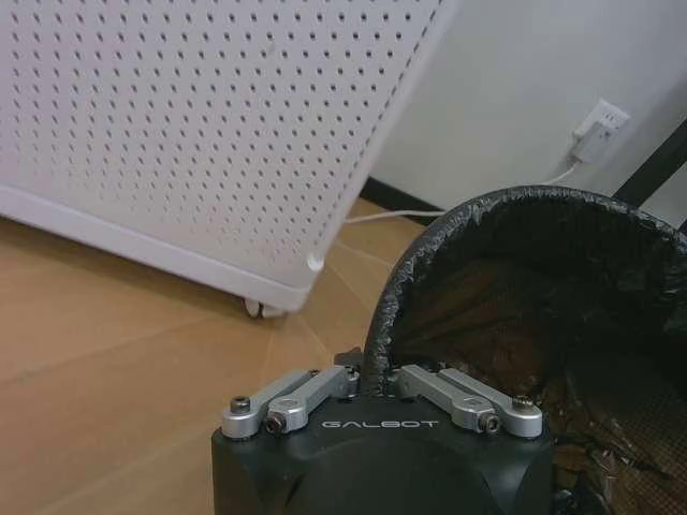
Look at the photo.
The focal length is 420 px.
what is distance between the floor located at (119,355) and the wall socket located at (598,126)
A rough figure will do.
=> 99 cm
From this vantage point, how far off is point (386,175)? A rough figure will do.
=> 101 cm
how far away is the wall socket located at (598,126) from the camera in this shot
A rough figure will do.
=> 90 cm
